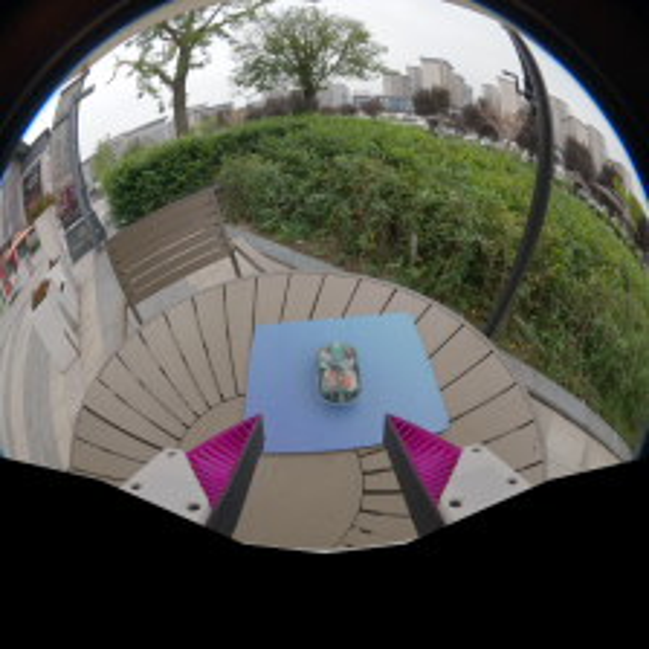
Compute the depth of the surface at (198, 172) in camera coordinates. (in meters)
2.539 m
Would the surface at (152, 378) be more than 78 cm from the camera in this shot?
no
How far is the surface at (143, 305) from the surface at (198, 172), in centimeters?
200.6 cm
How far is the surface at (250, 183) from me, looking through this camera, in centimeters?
211.3 cm
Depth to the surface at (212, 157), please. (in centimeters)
256.7 cm
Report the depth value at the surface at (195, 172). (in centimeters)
250.4 cm
